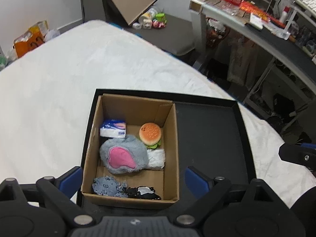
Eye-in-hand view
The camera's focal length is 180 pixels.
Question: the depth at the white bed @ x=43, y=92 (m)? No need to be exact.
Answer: approximately 0.49 m

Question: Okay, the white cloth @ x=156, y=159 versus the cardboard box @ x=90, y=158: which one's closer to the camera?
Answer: the cardboard box

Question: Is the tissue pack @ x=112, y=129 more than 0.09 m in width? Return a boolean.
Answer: false

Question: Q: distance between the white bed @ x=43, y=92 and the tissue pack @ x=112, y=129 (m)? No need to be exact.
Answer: approximately 0.30 m

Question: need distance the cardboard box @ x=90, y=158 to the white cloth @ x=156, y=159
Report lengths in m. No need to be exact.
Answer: approximately 0.14 m

